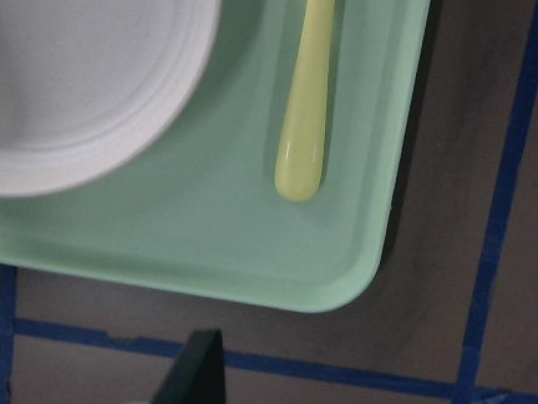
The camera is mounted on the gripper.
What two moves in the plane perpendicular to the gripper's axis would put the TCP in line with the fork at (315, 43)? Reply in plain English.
The gripper should go 1.2 inches to the left and 3.4 inches up.

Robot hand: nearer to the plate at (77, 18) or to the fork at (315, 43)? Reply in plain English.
Looks like the fork.

